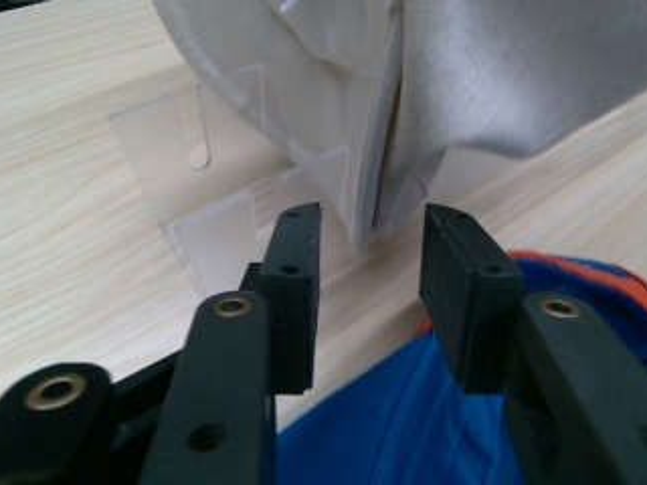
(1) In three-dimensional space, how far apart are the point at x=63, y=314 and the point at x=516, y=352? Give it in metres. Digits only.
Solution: 0.188
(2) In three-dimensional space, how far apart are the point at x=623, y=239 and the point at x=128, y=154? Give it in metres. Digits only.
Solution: 0.235
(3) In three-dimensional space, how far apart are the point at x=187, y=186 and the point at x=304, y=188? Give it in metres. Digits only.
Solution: 0.081
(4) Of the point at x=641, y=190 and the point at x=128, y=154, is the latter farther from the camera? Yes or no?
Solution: No
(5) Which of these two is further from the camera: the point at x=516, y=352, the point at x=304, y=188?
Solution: point at x=304, y=188
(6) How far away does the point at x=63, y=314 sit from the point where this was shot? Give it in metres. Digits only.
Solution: 0.194
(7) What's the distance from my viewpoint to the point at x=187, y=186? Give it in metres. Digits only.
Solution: 0.209
